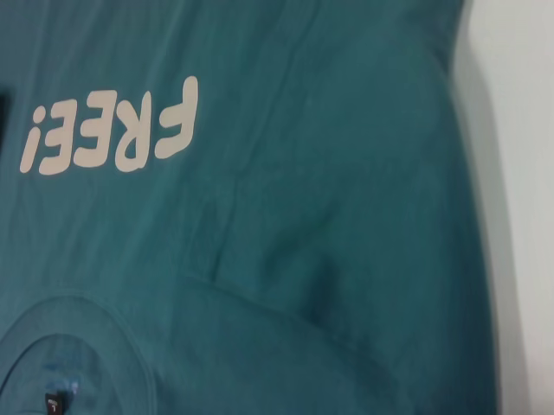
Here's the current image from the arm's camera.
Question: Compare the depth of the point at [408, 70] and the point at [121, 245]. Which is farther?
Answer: point at [121, 245]

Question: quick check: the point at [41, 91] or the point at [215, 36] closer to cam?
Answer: point at [215, 36]

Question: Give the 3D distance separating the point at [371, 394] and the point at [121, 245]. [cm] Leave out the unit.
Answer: 17.9

